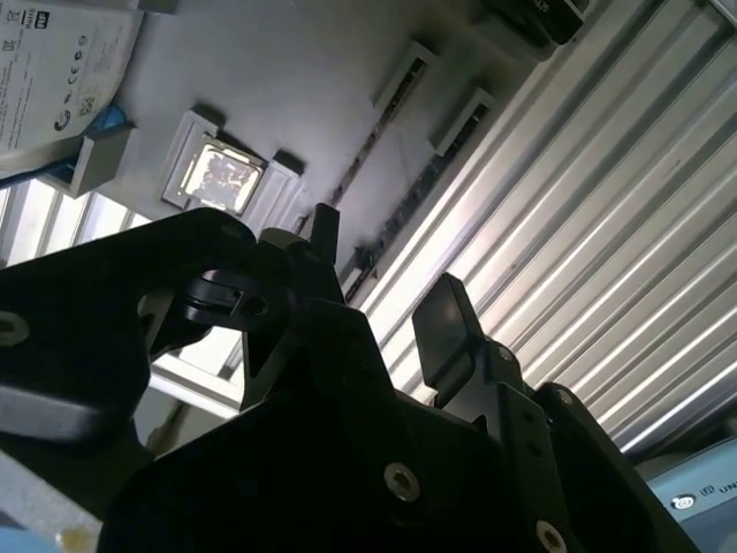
Q1. Tell me the distance between the camera and pixel column 591, row 199.
A1. 26.1 cm

Q2. Tell me the distance between the camera and pixel column 446, row 533.
A2. 6.3 cm

Q3. Tell me the distance between the camera and pixel column 159, row 293.
A3. 8.6 cm

Q4. Tell me the distance between the camera and pixel column 534, row 386.
A4. 32.8 cm

Q5. Tell me the distance between the camera and pixel column 203, row 55.
A5. 22.1 cm

Q6. Tell me the distance between the camera and pixel column 514, row 440.
A6. 8.2 cm

Q7. How far off is pixel column 489, row 106 from whoever took this picture?
A7. 21.0 cm

Q8. What distance separates pixel column 534, row 386 from pixel column 203, row 55?
A8. 29.5 cm

